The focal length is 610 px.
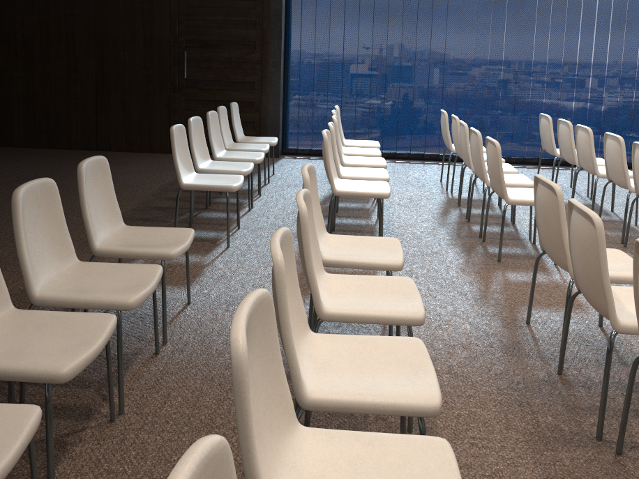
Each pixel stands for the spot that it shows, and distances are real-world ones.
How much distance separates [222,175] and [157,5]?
4.36 metres

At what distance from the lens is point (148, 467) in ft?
7.72

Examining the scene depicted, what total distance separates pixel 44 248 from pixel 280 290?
56.6 inches

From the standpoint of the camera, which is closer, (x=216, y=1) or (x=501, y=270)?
(x=501, y=270)

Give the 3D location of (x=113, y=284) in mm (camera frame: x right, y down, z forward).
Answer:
(-907, 191, 2763)

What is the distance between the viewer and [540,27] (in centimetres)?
814

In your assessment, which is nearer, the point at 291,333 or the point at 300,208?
the point at 291,333

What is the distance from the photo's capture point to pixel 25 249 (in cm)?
253

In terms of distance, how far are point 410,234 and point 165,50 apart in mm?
4967

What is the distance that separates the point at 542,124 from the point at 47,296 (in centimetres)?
588

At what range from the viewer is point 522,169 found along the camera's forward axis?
8420 mm

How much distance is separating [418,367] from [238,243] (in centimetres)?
290

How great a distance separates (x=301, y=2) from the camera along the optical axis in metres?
8.25

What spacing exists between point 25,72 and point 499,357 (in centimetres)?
793

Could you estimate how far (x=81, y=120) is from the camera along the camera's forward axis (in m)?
8.66

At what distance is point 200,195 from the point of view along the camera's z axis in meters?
6.35

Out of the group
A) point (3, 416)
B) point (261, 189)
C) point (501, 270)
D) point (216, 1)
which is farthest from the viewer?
point (216, 1)

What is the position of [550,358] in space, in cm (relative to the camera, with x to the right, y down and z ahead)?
(116, 59, 323)

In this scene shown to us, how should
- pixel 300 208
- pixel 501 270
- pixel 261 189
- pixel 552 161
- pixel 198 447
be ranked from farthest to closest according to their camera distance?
1. pixel 552 161
2. pixel 261 189
3. pixel 501 270
4. pixel 300 208
5. pixel 198 447

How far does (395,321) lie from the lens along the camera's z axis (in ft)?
8.22

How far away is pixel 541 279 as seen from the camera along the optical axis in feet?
14.2

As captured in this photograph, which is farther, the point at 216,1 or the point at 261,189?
the point at 216,1

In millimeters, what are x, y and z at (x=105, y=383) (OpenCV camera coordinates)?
(-953, 628, 2872)
